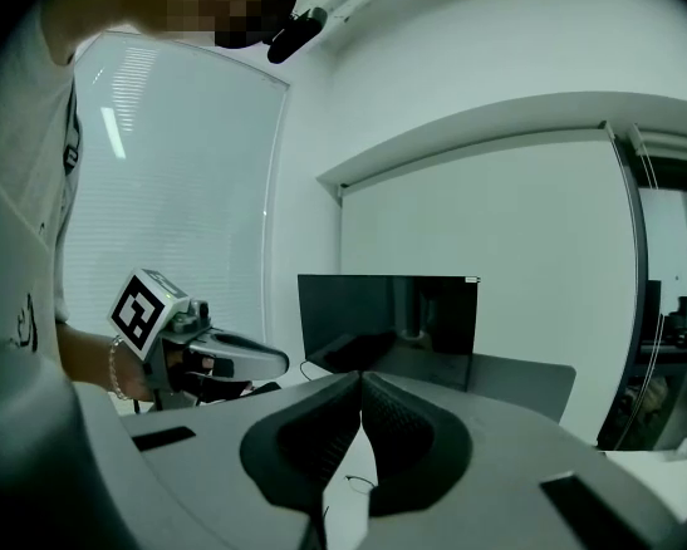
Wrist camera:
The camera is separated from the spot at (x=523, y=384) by 31.0cm.
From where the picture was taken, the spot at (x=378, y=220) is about 92.8cm away.
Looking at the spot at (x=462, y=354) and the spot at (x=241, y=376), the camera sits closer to the spot at (x=241, y=376).
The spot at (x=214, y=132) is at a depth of 71.0cm.
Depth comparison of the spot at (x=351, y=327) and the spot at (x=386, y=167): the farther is the spot at (x=386, y=167).
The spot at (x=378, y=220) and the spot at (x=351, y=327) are 57.5cm apart.
